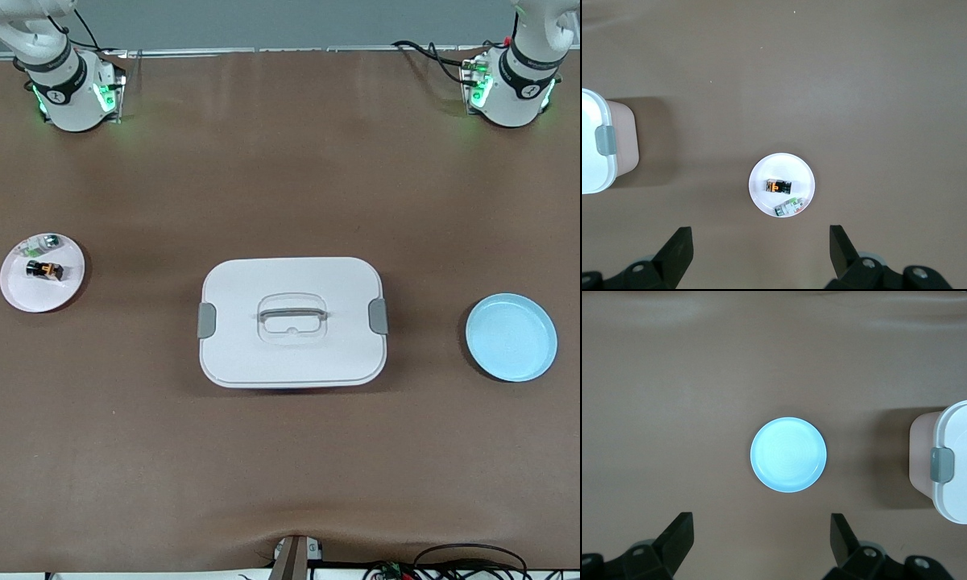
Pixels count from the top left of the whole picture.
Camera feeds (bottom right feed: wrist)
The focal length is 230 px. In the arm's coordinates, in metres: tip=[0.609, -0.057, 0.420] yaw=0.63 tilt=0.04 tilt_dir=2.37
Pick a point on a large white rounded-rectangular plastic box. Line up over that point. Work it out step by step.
Large white rounded-rectangular plastic box: pixel (950, 472)
Going straight down, the gripper lands at: (773, 454)
Gap right in the image ≈ 0.330 m
Gap up in the image ≈ -0.021 m
Image right, in the arm's axes = (cos(yaw), sin(yaw)) = (cos(0.63), sin(0.63)) = (0.808, 0.589)
Image up, in the arm's axes = (-sin(yaw), cos(yaw)) = (-0.589, 0.808)
Move = gap right × image right + gap up × image up = 0.330 × (0.808, 0.589) + (-0.021) × (-0.589, 0.808) = (0.279, 0.177) m
Target = tip + move = (0.609, -0.057) + (0.279, 0.177) = (0.888, 0.120) m
Distance to move = √(0.279² + 0.177²) = 0.330 m
Lined up before the move (within 0.02 m)? 0.330 ≥ 0.02, so no
